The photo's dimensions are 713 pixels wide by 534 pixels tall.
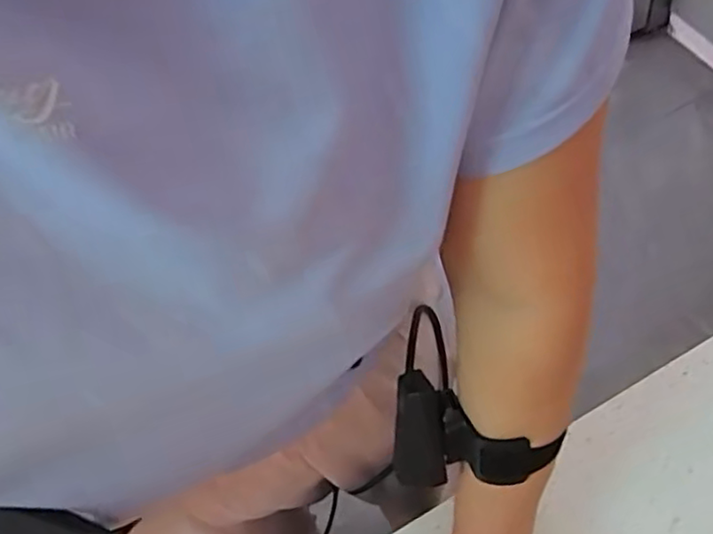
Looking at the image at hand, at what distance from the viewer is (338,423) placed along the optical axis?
0.403m

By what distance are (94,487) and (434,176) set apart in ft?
0.684

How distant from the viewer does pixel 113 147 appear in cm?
19.0

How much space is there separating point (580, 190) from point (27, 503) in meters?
0.275

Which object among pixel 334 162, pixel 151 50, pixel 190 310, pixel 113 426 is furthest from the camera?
pixel 113 426

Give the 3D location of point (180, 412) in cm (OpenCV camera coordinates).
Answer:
(-7.3, 6.3, 28.7)

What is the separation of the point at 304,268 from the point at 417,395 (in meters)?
0.170

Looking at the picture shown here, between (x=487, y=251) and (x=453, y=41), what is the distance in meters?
0.107

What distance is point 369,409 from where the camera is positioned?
1.395 feet

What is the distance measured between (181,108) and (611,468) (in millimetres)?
450

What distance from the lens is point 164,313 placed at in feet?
0.792

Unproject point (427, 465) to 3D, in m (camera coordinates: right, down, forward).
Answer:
(0.045, 0.125, 0.393)

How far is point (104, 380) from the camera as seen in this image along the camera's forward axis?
25.6 cm

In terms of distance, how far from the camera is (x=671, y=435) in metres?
0.513

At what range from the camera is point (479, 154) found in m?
0.250

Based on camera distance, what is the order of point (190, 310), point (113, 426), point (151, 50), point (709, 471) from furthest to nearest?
1. point (709, 471)
2. point (113, 426)
3. point (190, 310)
4. point (151, 50)

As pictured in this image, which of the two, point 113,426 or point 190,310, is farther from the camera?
point 113,426

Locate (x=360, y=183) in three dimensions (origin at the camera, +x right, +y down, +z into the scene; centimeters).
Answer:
(0.3, -2.7, 23.0)

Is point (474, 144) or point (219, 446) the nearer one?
point (474, 144)

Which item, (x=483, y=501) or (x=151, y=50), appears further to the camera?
(x=483, y=501)

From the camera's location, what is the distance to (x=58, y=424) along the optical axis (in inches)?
10.35

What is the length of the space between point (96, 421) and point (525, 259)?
7.42 inches

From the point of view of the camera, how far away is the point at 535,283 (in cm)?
28.9
